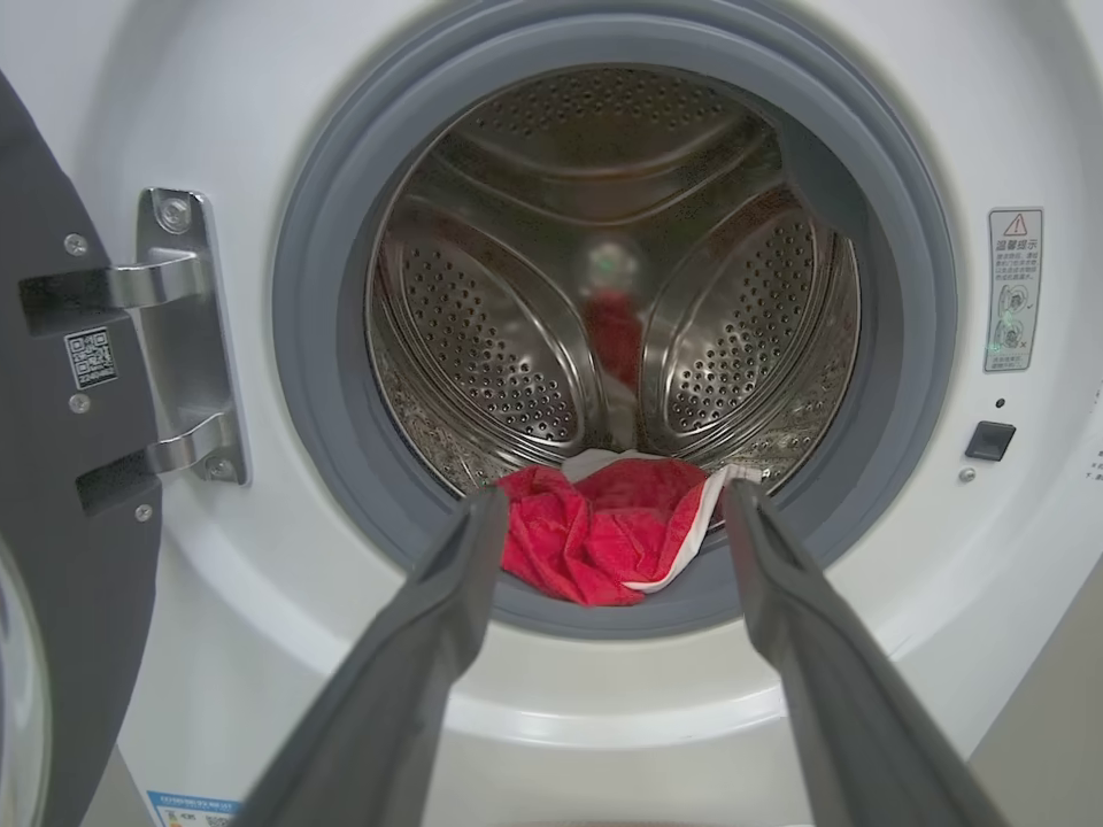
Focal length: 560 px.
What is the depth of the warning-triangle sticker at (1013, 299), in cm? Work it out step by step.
Actual size ≈ 8.1 cm
Opposite edges: (1010, 371), (1017, 209)
Size in pixels = √((1017 - 1010)² + (371 - 209)²) = 162 px
Depth = focal length · actual size / size in pixels = 560 · 8.1 / 162 = 28.0 cm
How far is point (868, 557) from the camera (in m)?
0.34
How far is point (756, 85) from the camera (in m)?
0.23
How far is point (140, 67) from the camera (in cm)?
19.8
